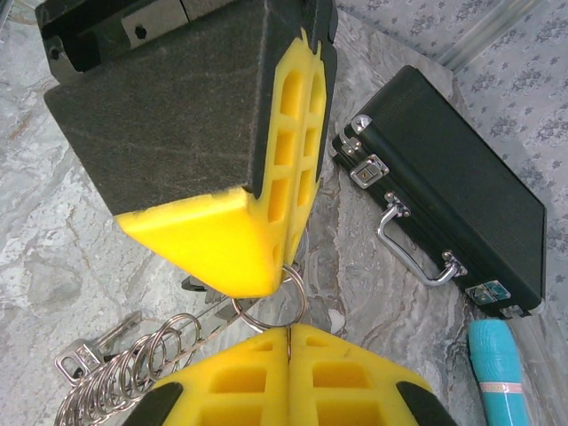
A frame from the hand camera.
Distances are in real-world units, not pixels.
line length the point at (35,305) to the point at (459,333) - 39.6 centimetres.
front-most of the point at (371,19), the point at (233,212) - The point at (233,212).
the point at (340,167) camera range - 40.6 centimetres.
